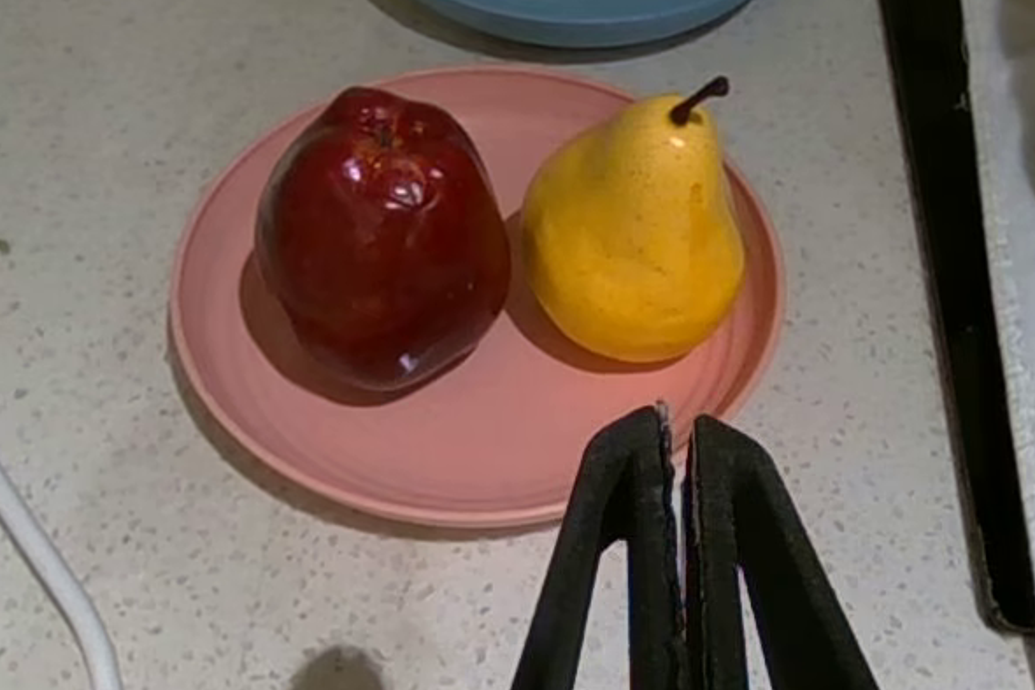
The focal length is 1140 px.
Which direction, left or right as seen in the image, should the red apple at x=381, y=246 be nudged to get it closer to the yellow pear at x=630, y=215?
right
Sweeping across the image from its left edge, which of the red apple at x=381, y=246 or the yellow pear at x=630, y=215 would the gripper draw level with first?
the red apple
